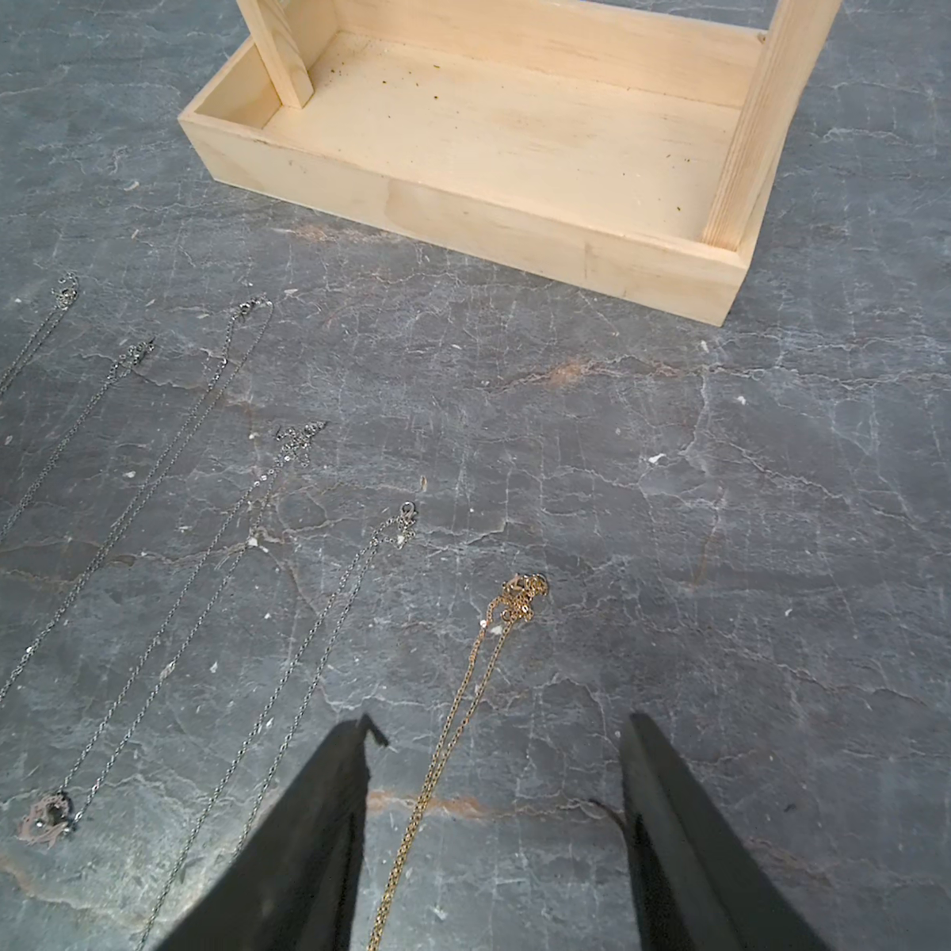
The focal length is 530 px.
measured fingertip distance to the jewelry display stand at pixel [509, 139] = 0.317 meters.
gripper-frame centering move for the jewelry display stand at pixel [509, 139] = Right 0.007 meters, up 0.106 meters.
